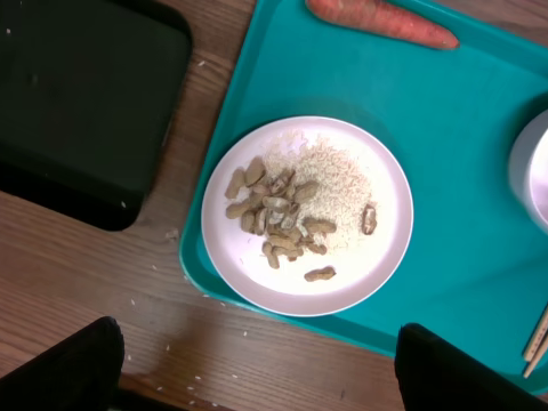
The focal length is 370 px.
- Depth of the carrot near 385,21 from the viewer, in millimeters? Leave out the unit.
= 285
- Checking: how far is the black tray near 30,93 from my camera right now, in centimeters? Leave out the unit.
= 31.6
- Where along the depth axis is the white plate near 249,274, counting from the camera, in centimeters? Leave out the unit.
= 35.9
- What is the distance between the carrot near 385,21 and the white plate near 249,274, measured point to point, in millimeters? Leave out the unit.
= 246
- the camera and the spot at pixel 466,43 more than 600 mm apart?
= no
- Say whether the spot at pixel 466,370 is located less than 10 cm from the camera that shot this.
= yes
